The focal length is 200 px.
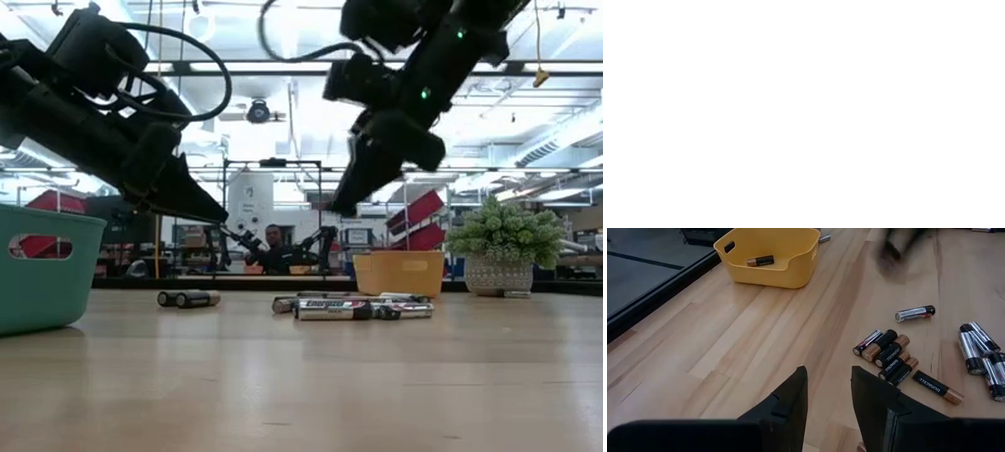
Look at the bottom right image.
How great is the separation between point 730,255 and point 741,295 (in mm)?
83

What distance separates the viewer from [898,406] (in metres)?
0.063

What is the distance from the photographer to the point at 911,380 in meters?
0.202

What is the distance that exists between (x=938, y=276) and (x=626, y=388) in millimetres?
447

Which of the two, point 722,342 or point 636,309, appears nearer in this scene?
point 722,342

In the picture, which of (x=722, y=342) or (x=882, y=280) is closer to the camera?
(x=722, y=342)

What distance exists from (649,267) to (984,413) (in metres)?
2.892

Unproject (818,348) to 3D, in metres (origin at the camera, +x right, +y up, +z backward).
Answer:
(0.013, -0.008, -0.235)

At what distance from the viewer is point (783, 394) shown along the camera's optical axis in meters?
0.074

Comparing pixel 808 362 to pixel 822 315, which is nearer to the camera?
pixel 808 362

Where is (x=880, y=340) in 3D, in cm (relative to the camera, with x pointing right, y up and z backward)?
(8.1, 0.2, -22.3)

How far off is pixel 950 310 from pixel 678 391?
344 mm

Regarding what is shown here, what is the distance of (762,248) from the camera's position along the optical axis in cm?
37.2

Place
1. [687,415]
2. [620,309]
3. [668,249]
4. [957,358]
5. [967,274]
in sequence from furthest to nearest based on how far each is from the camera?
[668,249] → [967,274] → [620,309] → [957,358] → [687,415]

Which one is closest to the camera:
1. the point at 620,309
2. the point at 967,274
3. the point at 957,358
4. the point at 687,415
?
the point at 687,415

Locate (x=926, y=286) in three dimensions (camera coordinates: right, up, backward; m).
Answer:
(0.183, 0.084, -0.307)

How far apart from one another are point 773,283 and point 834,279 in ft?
0.327

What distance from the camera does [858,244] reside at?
1.380 feet

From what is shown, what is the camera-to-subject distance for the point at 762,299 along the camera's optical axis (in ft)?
0.995

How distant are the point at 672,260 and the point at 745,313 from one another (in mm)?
2620

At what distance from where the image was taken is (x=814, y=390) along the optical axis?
19.9 centimetres

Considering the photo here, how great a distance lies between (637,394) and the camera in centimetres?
20.5

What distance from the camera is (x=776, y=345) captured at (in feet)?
0.794
